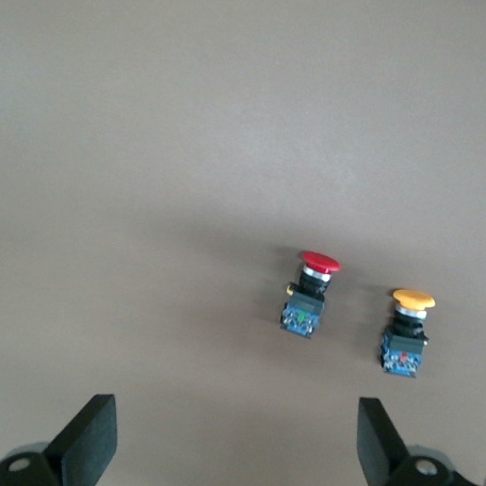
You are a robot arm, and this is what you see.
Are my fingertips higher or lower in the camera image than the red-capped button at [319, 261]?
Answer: lower
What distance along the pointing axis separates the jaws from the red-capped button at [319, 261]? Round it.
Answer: 0.23 metres
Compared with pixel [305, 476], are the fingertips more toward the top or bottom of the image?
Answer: top
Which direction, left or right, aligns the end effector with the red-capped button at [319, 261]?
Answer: right
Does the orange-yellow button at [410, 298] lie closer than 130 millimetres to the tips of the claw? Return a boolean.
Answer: false
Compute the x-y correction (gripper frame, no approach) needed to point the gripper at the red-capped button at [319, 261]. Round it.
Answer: right: 0.06 metres / up: 0.03 metres
